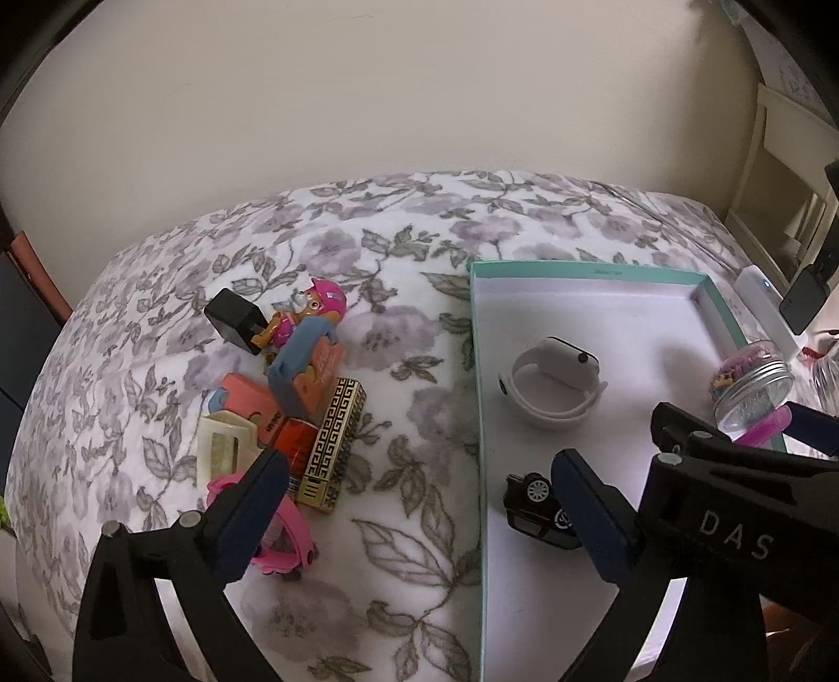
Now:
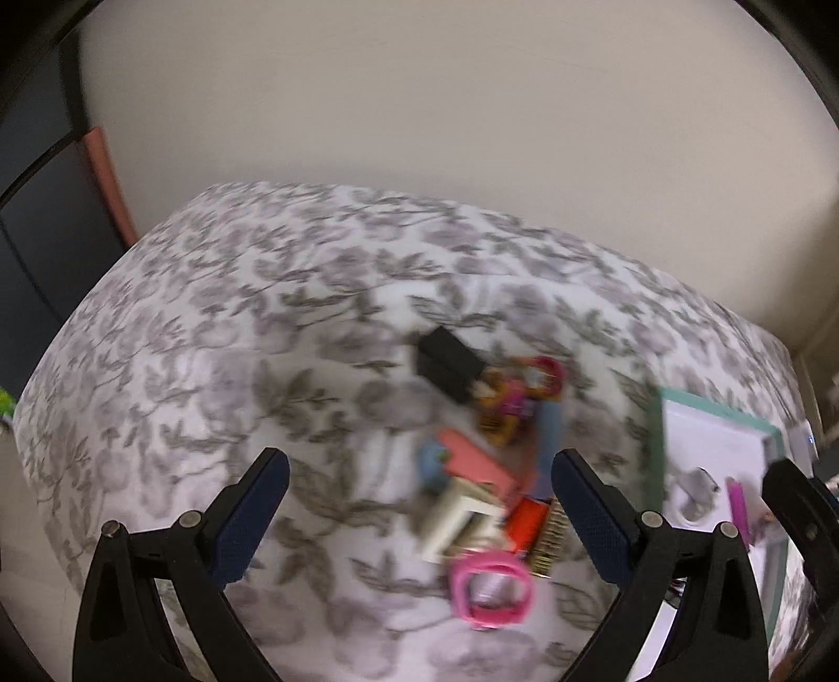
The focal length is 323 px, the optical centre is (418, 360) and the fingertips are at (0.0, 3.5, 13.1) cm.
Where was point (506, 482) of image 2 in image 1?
[270, 407]
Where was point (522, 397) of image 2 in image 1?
[291, 326]
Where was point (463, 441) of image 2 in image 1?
[240, 381]
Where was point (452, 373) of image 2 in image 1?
[229, 324]
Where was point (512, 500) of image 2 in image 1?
[276, 424]
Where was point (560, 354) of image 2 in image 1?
[359, 278]
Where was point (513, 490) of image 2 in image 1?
[276, 415]
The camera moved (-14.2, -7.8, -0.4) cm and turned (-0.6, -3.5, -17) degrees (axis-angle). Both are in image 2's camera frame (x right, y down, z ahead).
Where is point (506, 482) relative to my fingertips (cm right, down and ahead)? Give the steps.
Same point in image 1: (270, 407)
Lens distortion: too large to triangulate
Depth by eye ≈ 19.5 cm
Right of the camera ≈ 5.7 cm
Down from the camera ≈ 7.9 cm
From the fingertips = (right, down, depth) - fingertips = (5.7, 7.9, 19.5) - (0.0, 3.5, 13.1) = (5.7, 4.4, 6.4) cm
Between the fingers? no
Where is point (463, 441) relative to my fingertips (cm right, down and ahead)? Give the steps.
Same point in image 1: (240, 381)
Lens distortion: too large to triangulate
Depth by eye ≈ 21.2 cm
Right of the camera ≈ 3.1 cm
Down from the camera ≈ 5.4 cm
From the fingertips = (right, down, depth) - fingertips = (3.1, 5.4, 21.2) - (0.0, 3.5, 13.1) = (3.1, 1.9, 8.1) cm
Between the fingers? no
